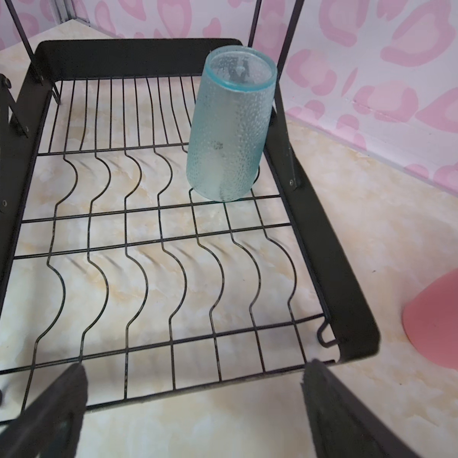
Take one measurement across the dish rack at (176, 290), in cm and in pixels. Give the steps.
Real size ≈ 41.8 cm
Opposite edges: (141, 401), (177, 39)
Apparent size = √((177 − 141)² + (401 − 39)²) = 364 px
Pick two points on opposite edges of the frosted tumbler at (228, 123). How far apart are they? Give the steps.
Real size ≈ 6.7 cm
Opposite edges: (193, 116), (267, 131)
Apparent size = √((267 − 193)² + (131 − 116)²) = 76 px
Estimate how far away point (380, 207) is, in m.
0.321
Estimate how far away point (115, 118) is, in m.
0.350
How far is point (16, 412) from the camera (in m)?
0.195
